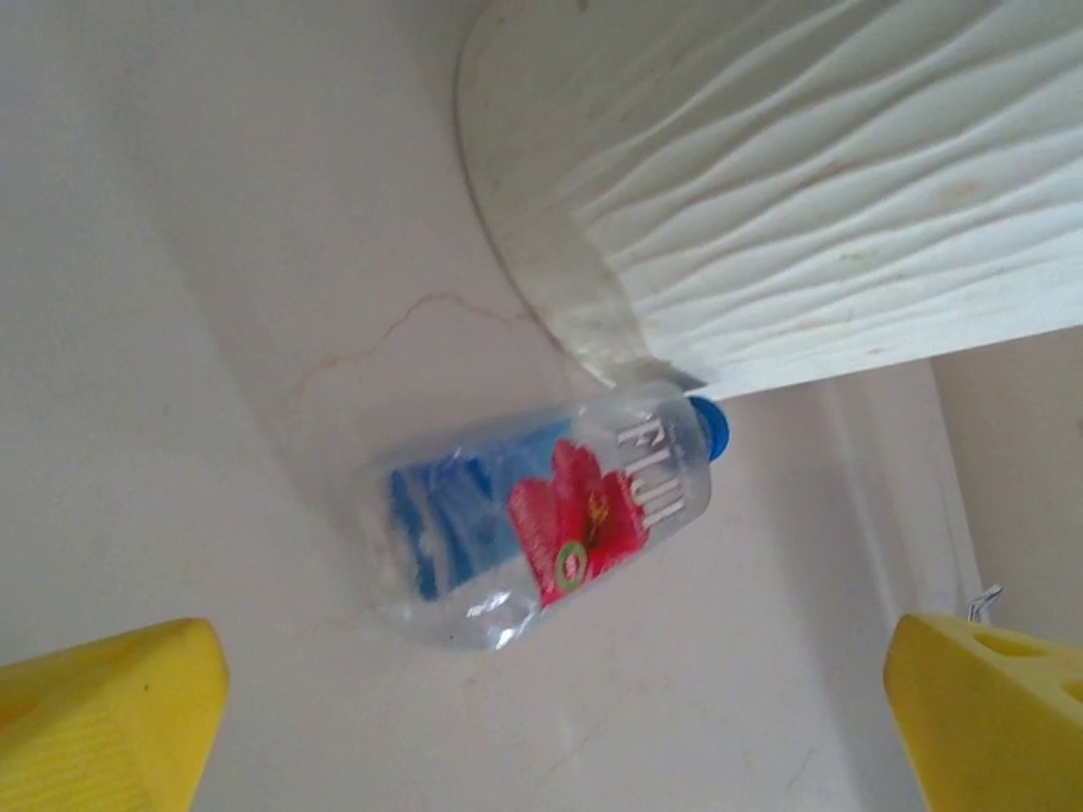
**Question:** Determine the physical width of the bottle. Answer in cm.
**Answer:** 5.1 cm.

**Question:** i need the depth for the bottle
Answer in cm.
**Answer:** 16.7 cm.

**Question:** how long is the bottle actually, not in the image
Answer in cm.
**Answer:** 11.7 cm.

